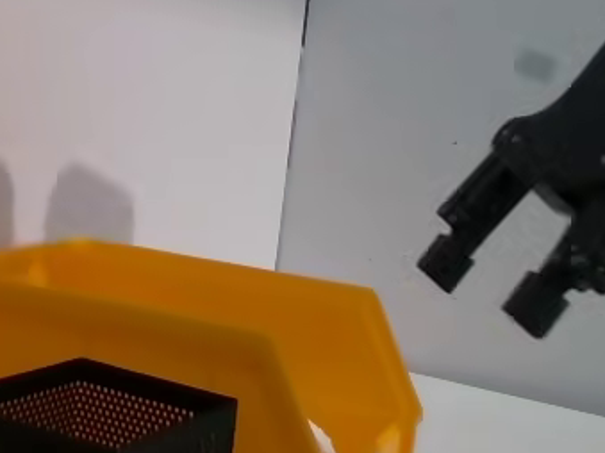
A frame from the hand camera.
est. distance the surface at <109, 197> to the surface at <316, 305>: 0.201 meters
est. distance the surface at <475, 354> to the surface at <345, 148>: 0.206 meters
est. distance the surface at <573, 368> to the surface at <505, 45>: 0.266 meters
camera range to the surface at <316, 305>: 0.576 meters
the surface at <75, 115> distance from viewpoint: 0.668 meters
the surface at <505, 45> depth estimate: 0.871 meters
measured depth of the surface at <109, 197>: 0.713 meters
